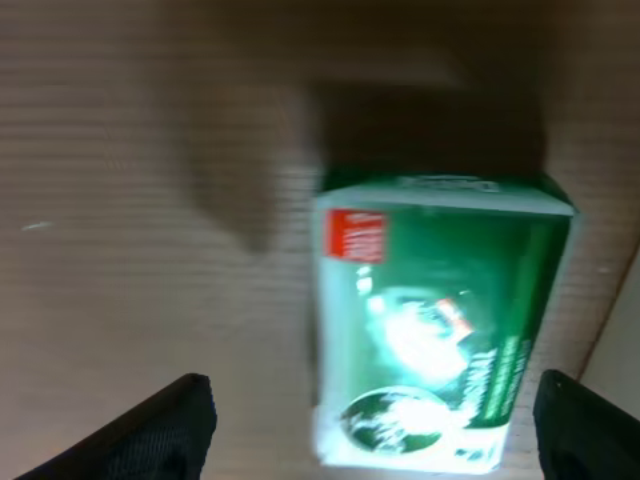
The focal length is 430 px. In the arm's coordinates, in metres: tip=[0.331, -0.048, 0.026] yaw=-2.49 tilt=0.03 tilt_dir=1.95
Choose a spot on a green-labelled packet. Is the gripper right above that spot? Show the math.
Green-labelled packet: at (442, 244)
Spot straight below the gripper: (358, 370)
Offset right in the image ≈ 0.016 m
Offset up in the image ≈ 0.033 m
Image right, in the arm's axes = (cos(yaw), sin(yaw)) = (cos(-2.49), sin(-2.49)) = (-0.795, -0.606)
Image up, in the arm's axes = (-sin(yaw), cos(yaw)) = (0.606, -0.795)
Move = offset right × image right + offset up × image up = 0.016 × (-0.795, -0.606) + 0.033 × (0.606, -0.795) = (0.007, -0.036) m
Target = tip + move = (0.331, -0.048) + (0.007, -0.036) = (0.338, -0.084) m
Length of the move = √(0.007² + (-0.036)²) = 0.037 m
Lined up (within 0.02 m)? 0.037 ≥ 0.02, so no
